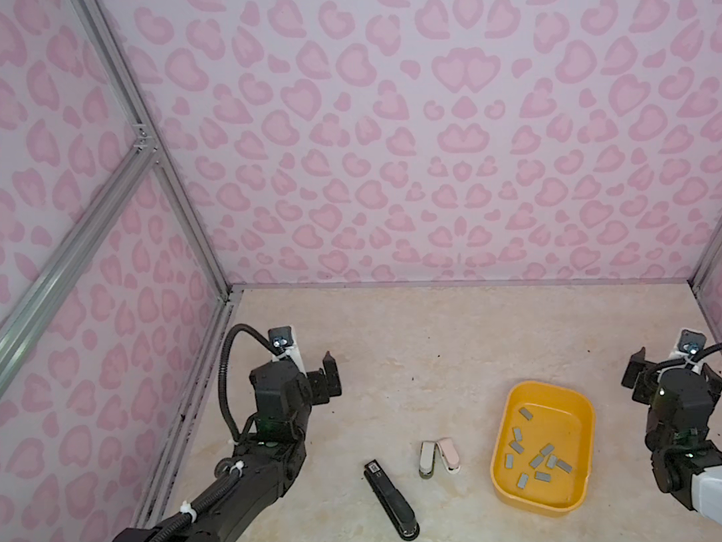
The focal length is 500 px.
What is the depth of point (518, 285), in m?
1.248
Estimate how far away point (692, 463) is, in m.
0.633
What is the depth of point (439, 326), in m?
1.160
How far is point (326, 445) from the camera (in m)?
0.965
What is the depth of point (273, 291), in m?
1.233
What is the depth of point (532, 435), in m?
0.968
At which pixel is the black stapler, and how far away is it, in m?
(398, 509), 0.848 m
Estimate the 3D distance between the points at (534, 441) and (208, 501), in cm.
62.0
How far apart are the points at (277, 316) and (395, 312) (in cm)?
28.1
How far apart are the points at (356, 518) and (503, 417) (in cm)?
31.8
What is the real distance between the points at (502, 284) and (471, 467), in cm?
48.4
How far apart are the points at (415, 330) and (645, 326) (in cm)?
53.6
